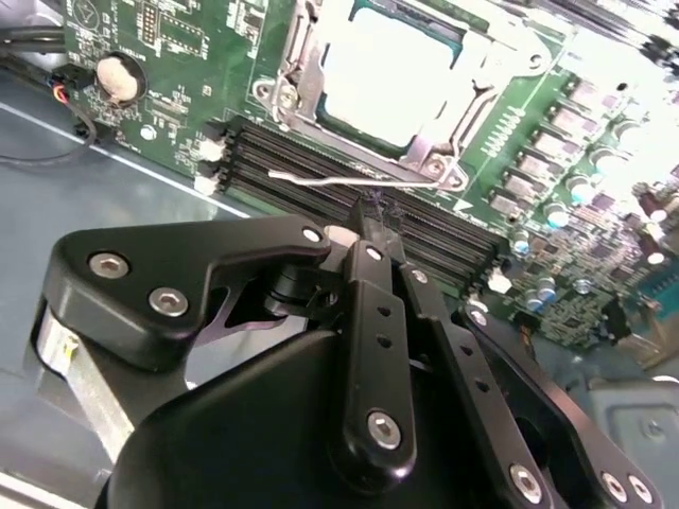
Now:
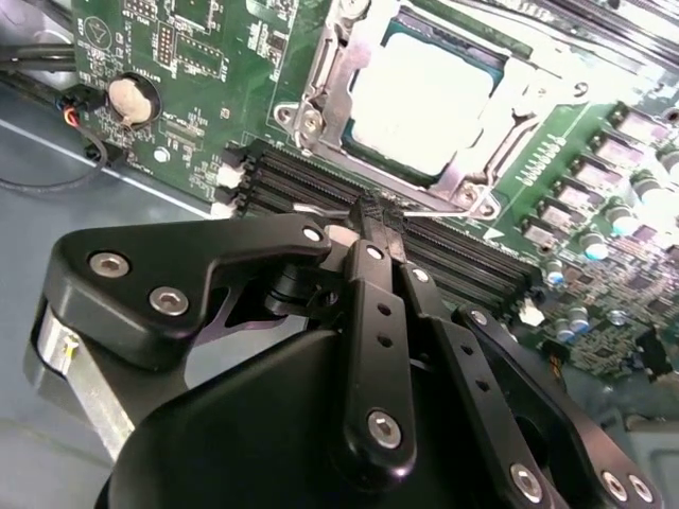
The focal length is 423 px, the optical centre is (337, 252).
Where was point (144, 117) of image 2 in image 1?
[131, 95]
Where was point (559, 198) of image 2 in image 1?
[522, 168]
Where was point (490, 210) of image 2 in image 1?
[458, 181]
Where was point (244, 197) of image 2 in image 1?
[226, 171]
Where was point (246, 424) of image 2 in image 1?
on the gripper
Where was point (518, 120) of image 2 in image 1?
[478, 92]
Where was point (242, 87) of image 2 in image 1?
[222, 64]
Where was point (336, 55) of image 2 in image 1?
[308, 31]
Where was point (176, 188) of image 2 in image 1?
[163, 165]
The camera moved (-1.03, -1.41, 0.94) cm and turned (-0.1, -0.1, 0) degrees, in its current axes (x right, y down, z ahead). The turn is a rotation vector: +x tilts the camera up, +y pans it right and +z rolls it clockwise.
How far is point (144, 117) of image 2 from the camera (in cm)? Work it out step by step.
In image 1: (131, 95)
Lens distortion: small
With the camera's turn undone = (131, 95) rotated by (0.1, 0.1, 0) degrees = (132, 94)
Shift in y = 94 - 117 = -23 px
Pixels from centre = 94 - 252 = -158 px
Depth = (focal length * move down - pixels from centre * move ahead) / shift = (423 * (-1.41) - (-158) * 0.94) / (-23) = (-596.43 - (-148.52)) / (-23) = -447.91 / (-23) = 19.5 cm
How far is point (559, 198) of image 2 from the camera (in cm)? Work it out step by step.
In image 1: (522, 168)
Lens distortion: small
With the camera's turn undone = (522, 168) rotated by (0.1, 0.1, 0) degrees = (523, 167)
Shift in x = 523 - 559 = -36 px
Pixels from centre = 523 - 337 = 186 px
Depth = (focal length * move right - pixels from centre * move ahead) / shift = (423 * (-1.03) - 186 * 0.94) / (-36) = (-435.69 - 174.84) / (-36) = -610.53 / (-36) = 17.0 cm
